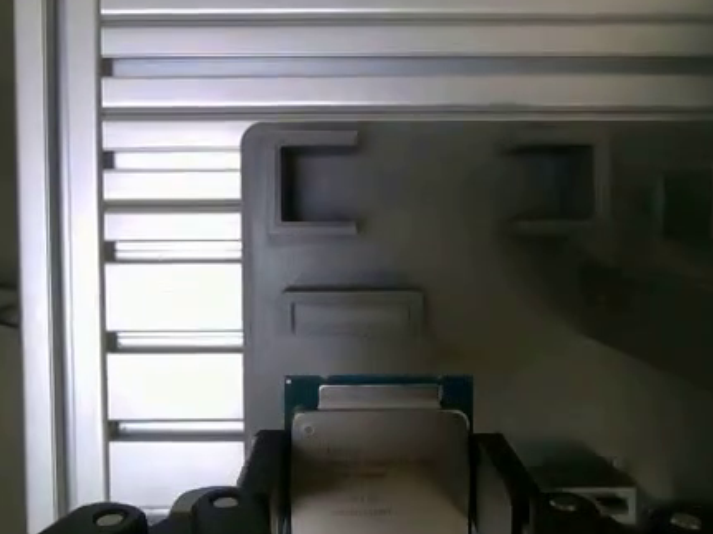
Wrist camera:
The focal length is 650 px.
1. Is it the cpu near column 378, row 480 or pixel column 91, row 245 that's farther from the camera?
Pixel column 91, row 245
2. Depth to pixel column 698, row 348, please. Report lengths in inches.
7.1 in
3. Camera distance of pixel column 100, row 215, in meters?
0.274 m
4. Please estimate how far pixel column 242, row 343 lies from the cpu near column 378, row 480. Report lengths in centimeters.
14.6 cm
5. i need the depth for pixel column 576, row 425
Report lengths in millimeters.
283 mm
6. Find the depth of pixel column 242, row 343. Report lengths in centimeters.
27.5 cm
